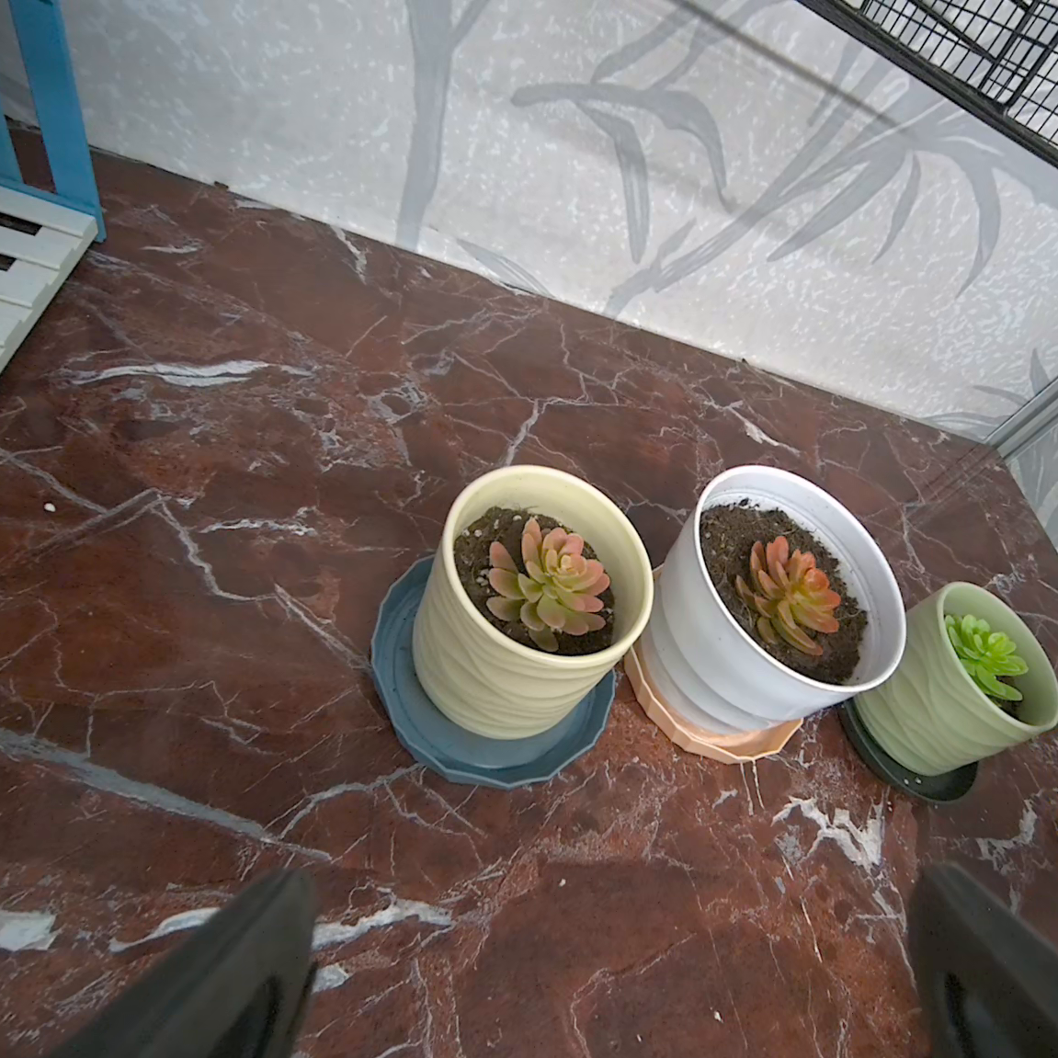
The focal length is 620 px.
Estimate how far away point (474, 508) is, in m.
0.30
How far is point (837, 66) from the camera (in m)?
0.50
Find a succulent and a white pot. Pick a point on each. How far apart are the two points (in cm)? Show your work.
Succulent: at (790, 595), depth ≈ 34.4 cm
White pot: at (722, 683), depth ≈ 31.6 cm
Gap in the image plane ≈ 5.9 cm
Depth gap = 34.4 − 31.6 = 2.8 cm
Total distance = √(gap in the image plane² + depth gap²) = √(5.9² + 2.8²) = 6.5 cm
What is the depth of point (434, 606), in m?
0.28
